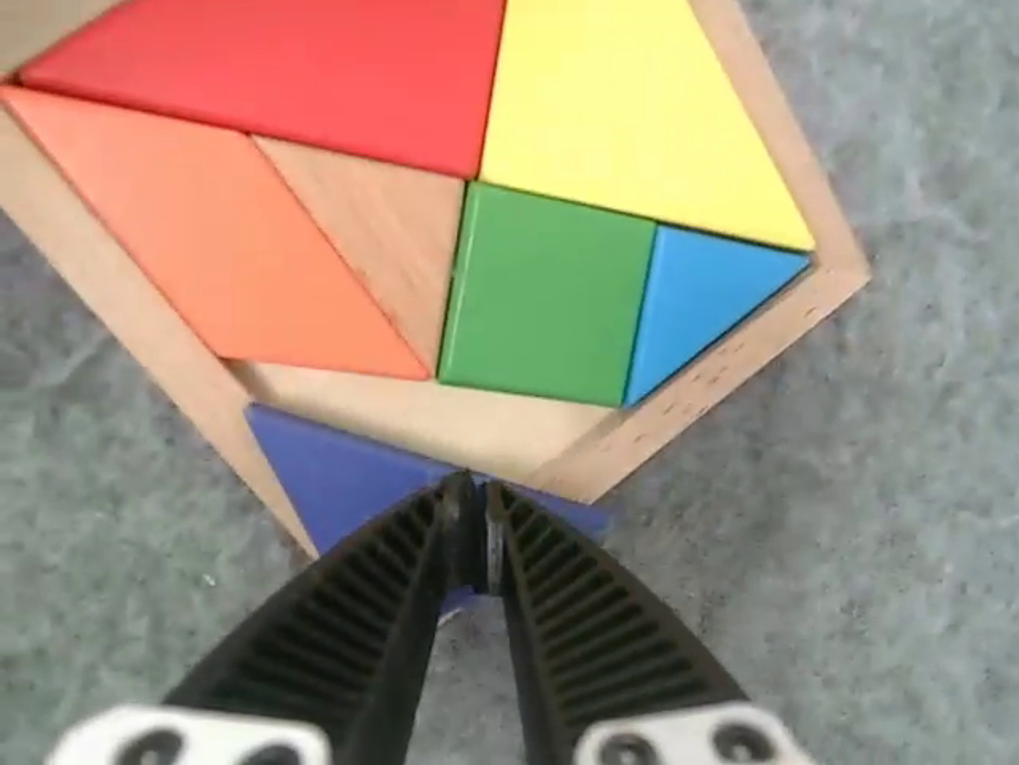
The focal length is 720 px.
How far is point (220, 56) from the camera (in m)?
0.112
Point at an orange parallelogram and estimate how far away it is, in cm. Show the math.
Location: (209, 223)
Edge pixels: (155, 283), (281, 177)
Apparent size = √((281 - 155)² + (283 - 177)²) = 165 px
Actual size ≈ 2.6 cm
Depth = focal length · actual size / apparent size = 720 · 2.6 / 165 = 11.3 cm
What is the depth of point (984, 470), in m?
0.171
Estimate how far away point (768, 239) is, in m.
0.139
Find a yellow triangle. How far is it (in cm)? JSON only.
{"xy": [621, 128], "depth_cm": 13.0}
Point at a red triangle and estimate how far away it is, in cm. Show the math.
Location: (304, 72)
Edge pixels: (89, 26), (490, 90)
Apparent size = √((490 - 89)² + (90 - 26)²) = 406 px
Actual size ≈ 6.1 cm
Depth = focal length · actual size / apparent size = 720 · 6.1 / 406 = 10.8 cm
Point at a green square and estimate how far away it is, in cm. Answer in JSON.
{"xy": [540, 294], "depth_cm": 12.8}
